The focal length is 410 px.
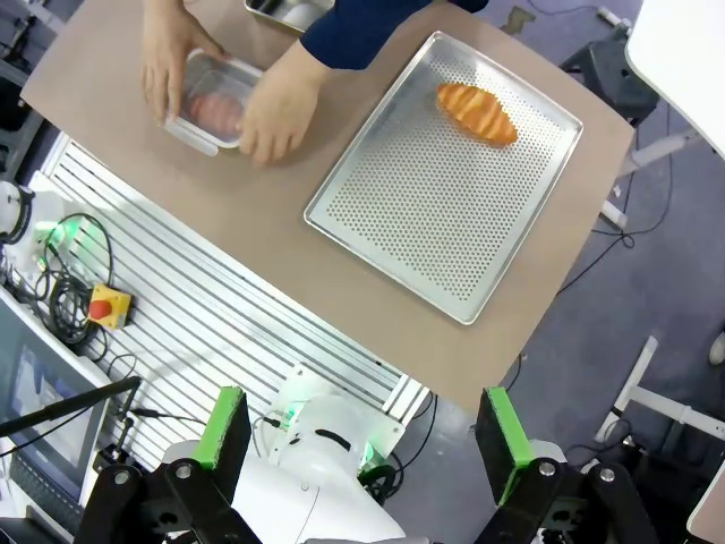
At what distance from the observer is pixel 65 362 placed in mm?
710

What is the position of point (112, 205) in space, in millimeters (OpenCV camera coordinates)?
(-545, -161, 773)

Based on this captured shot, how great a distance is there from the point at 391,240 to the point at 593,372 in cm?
130.2

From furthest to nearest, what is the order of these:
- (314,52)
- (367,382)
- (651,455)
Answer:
(651,455), (367,382), (314,52)

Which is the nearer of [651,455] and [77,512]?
[77,512]

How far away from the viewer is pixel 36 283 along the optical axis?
743 mm

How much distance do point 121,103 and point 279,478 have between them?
0.704 meters

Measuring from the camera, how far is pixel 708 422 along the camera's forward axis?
0.928 meters

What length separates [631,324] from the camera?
1467mm

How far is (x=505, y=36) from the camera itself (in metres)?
0.626

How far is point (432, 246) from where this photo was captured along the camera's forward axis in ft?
2.035

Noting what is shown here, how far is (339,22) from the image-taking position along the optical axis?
1.390 feet

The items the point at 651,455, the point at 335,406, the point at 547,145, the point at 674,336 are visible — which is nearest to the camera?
the point at 547,145

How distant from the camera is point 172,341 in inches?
30.25

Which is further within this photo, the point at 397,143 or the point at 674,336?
the point at 674,336

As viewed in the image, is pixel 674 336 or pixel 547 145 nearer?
pixel 547 145

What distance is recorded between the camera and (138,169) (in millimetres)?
637

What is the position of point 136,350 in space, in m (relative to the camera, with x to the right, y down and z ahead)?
(-0.477, 0.149, 0.769)

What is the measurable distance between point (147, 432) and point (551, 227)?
0.882 m

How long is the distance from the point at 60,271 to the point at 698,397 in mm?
2433

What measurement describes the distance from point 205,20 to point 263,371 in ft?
2.261

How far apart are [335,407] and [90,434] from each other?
0.551 metres

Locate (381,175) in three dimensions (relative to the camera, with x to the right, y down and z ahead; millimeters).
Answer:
(27, -162, 625)
